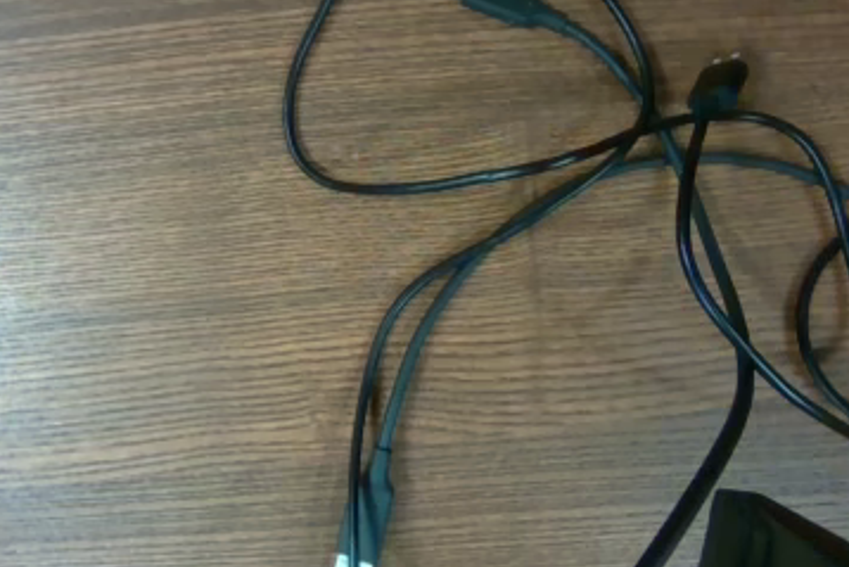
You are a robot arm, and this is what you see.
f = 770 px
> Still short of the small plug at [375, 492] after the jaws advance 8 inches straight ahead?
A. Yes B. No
B.
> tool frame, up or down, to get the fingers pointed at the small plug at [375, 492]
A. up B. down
B.
